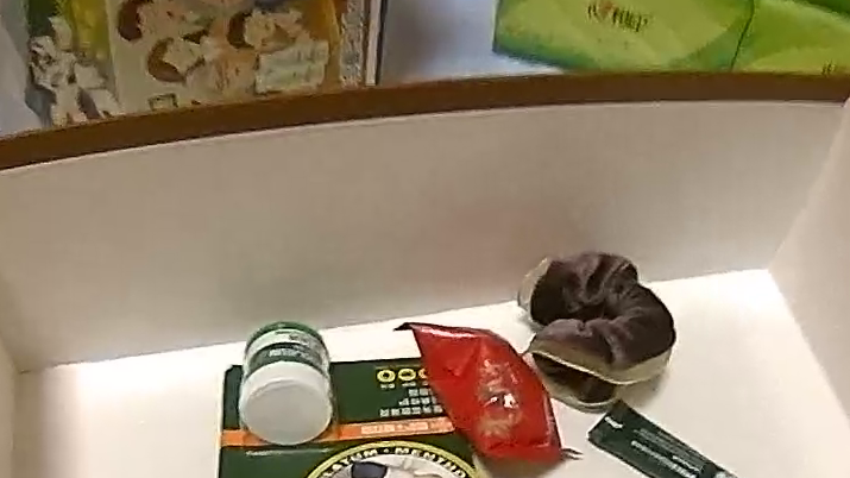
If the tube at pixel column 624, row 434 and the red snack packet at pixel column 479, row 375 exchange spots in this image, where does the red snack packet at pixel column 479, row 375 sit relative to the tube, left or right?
right
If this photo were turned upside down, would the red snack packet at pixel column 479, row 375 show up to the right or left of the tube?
right
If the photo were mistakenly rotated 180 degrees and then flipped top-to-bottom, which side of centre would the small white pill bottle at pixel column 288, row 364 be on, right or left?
right
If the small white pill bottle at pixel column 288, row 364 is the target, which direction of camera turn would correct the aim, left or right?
left
